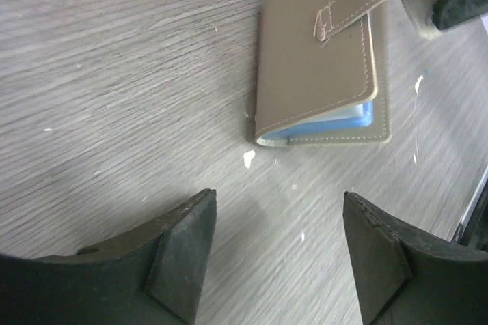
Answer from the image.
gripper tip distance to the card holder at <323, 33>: 9 cm
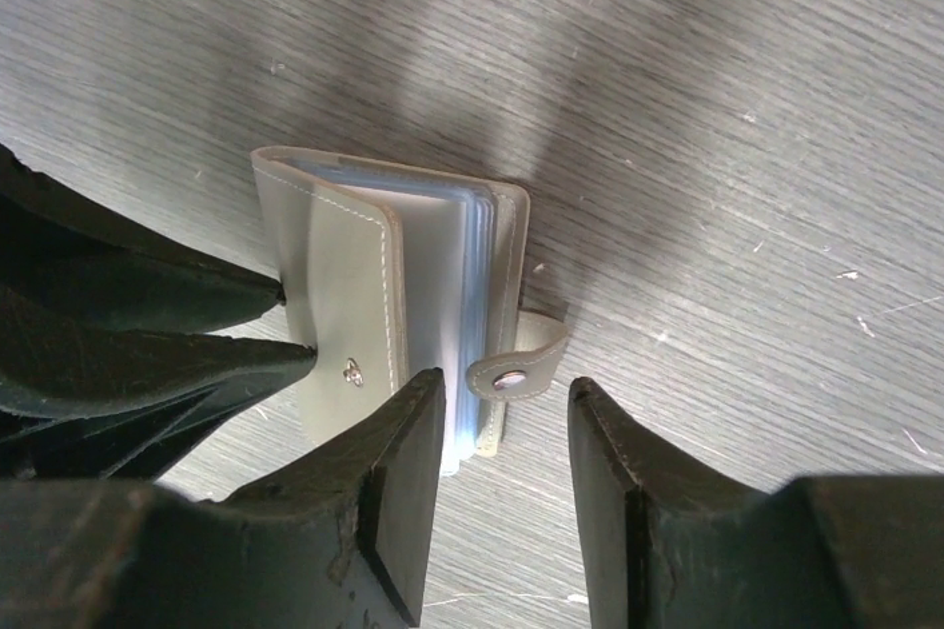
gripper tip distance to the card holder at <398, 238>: 5 cm
